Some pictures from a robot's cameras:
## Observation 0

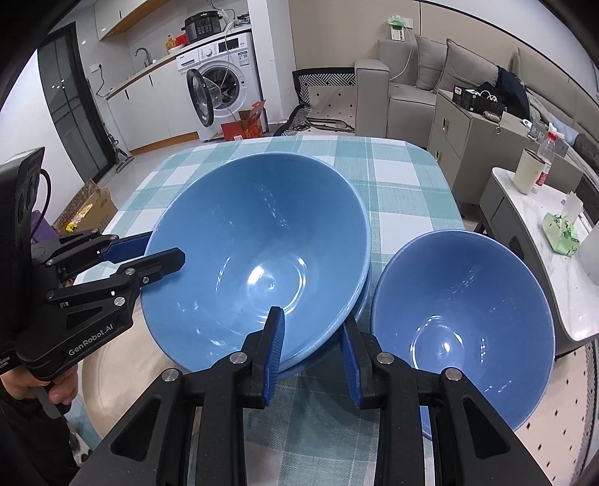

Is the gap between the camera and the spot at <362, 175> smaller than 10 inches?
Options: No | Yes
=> No
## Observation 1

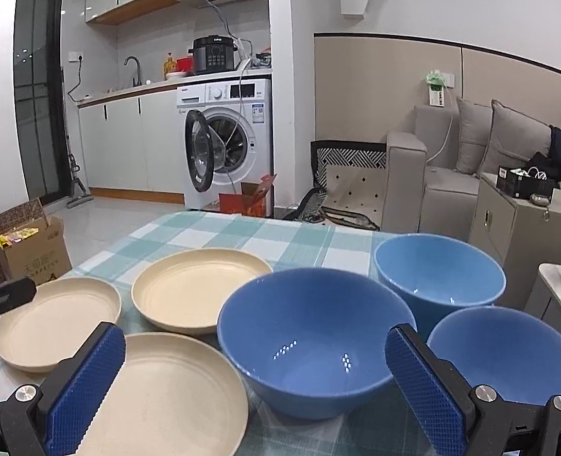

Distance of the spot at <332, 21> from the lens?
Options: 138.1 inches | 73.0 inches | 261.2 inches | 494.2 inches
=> 73.0 inches
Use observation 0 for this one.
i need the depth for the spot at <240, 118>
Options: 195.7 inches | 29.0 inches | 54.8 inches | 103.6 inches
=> 54.8 inches
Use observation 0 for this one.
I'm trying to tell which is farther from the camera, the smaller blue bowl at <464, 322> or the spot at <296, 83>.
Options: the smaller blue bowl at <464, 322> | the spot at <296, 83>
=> the spot at <296, 83>
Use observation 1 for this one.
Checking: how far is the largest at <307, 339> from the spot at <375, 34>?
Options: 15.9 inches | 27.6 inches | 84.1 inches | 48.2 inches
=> 84.1 inches
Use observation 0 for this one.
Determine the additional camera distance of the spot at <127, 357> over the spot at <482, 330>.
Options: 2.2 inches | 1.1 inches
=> 1.1 inches
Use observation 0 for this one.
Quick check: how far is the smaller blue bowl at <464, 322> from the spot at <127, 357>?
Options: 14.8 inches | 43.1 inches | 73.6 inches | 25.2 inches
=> 14.8 inches
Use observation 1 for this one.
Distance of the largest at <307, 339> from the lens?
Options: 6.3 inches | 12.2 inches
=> 12.2 inches
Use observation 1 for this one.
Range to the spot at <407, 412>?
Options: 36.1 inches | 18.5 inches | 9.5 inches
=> 9.5 inches
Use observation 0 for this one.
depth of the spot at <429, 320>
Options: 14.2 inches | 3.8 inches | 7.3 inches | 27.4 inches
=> 7.3 inches
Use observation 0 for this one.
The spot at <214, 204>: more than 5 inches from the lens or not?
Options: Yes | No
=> Yes
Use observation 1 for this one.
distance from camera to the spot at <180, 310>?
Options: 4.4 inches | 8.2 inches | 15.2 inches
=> 15.2 inches
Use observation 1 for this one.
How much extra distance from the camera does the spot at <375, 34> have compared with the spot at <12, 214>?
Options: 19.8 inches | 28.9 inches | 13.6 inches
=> 19.8 inches
